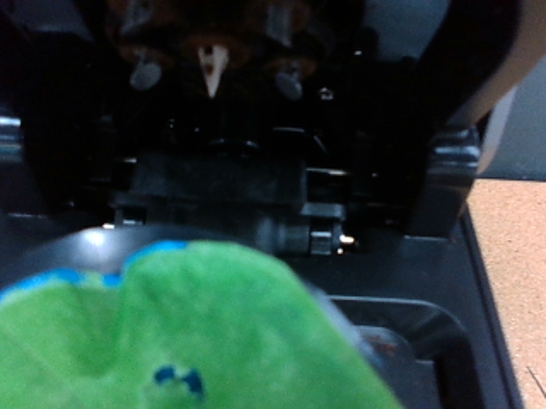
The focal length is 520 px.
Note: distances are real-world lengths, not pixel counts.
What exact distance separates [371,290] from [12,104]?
8.3cm

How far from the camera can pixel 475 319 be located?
0.366 feet

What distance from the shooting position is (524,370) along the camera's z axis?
391 millimetres

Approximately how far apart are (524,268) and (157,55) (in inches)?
17.35

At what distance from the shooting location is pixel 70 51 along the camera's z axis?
0.11 metres

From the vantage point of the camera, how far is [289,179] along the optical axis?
0.09m

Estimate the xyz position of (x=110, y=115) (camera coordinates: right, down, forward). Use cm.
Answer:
(-4.2, -2.2, 12.8)

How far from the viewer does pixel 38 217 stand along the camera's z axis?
122mm

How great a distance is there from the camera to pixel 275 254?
11.8 cm

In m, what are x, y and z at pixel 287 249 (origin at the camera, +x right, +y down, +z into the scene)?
(0.001, 0.010, 0.119)

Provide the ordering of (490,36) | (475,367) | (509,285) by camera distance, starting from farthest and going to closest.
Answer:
(509,285), (475,367), (490,36)

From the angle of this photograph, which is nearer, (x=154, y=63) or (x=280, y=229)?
(x=154, y=63)

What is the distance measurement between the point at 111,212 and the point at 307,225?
4.8 cm

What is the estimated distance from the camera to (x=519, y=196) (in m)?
0.51

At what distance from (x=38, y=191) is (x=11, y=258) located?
15 mm

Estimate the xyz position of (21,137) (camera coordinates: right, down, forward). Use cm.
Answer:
(-5.3, -1.4, 10.8)

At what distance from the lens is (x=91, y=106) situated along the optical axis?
12.6cm

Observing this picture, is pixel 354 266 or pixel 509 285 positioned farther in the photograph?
pixel 509 285

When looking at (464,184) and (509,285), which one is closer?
(464,184)

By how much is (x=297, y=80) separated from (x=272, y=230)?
42mm

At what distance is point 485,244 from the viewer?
465 mm

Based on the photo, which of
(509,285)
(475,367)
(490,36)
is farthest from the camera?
(509,285)
